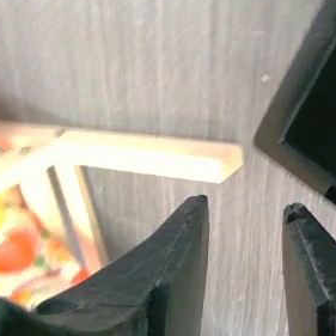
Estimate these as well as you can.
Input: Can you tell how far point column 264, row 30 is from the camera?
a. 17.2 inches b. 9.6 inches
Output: b. 9.6 inches
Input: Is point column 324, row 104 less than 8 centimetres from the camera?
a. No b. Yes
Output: a. No
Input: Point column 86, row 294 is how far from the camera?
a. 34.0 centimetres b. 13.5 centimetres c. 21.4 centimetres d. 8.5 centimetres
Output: d. 8.5 centimetres
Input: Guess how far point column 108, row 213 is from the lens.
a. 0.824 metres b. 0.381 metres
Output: b. 0.381 metres
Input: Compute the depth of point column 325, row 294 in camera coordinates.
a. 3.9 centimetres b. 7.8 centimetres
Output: b. 7.8 centimetres
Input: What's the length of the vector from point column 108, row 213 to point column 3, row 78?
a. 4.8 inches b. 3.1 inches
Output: a. 4.8 inches
